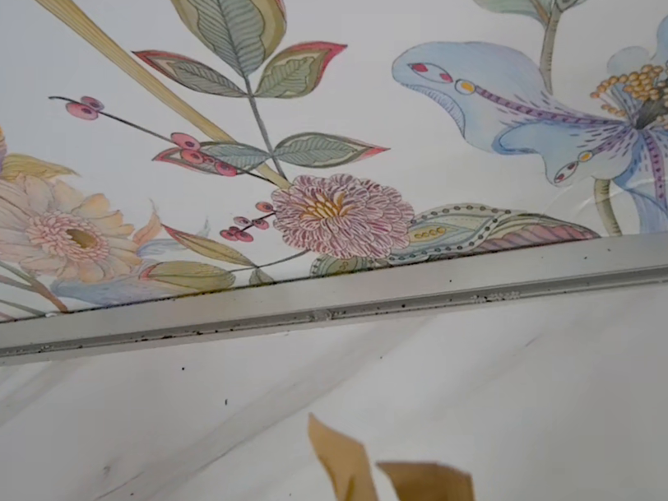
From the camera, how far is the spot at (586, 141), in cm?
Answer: 25.7 centimetres
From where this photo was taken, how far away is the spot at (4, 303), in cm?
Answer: 52.5 centimetres
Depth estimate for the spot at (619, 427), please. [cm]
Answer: 24.8 centimetres
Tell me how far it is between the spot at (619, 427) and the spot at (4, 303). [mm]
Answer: 497 millimetres
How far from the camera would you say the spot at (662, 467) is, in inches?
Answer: 9.1 inches
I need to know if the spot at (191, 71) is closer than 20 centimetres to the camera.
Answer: No
